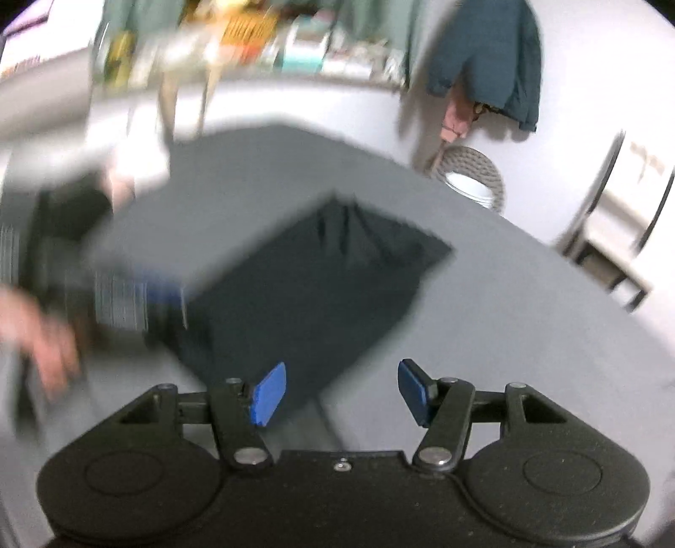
Of point (364, 382) and point (577, 327), the one in front from the camera's view is point (364, 382).
The photo places point (92, 231) at a depth of twenty-nine centimetres.
The depth at point (89, 210) is twenty-nine centimetres.
In camera coordinates, point (476, 193) has a depth of one hundred thirty-two centimetres.
Straight-line distance, point (272, 283) to point (364, 382): fourteen centimetres.
The distance separating point (92, 231) and point (89, 210) is roughly three centimetres.
Point (577, 327) lies at a distance from point (476, 193) of about one hundred eleven centimetres.
In this image, the depth of point (296, 241) is roughly thirty-nine centimetres.
